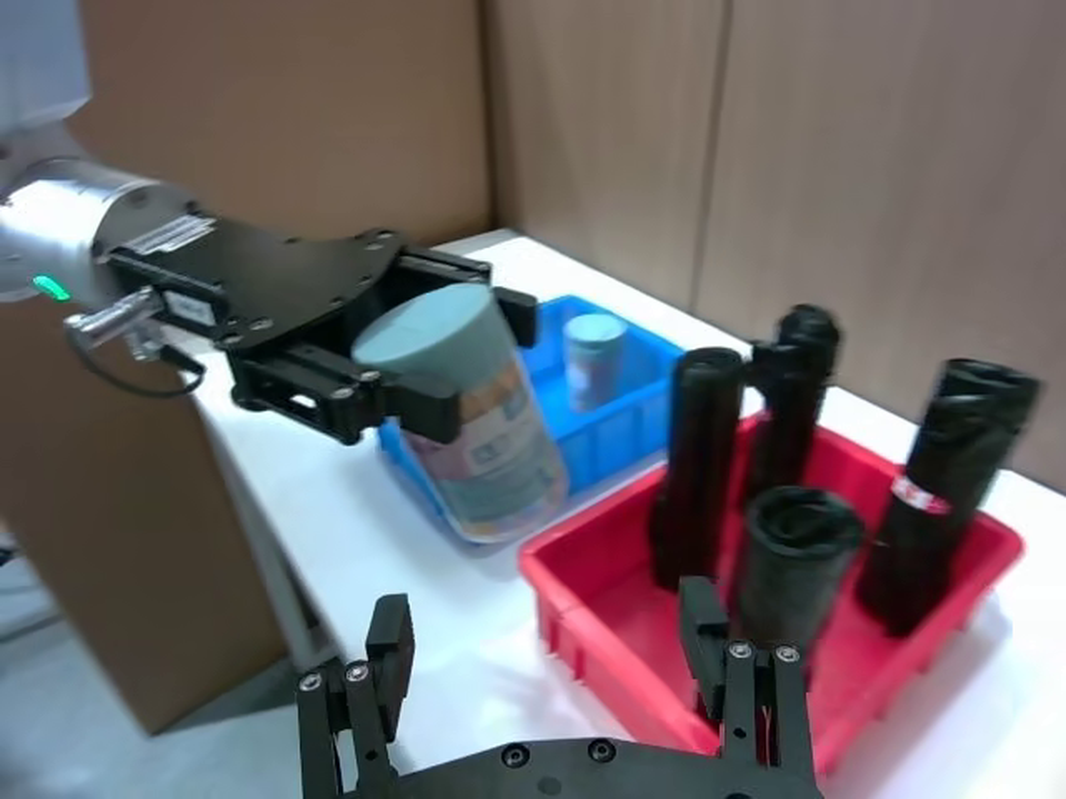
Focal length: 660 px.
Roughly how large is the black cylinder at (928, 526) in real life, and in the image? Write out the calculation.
Physical span ≈ 16.8 cm
Edges: (886, 626), (998, 364)
Span in pixels = √((998 − 886)² + (626 − 364)²) = 285 px
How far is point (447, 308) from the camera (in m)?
0.21
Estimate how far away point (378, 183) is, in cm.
85.4
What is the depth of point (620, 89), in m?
0.71
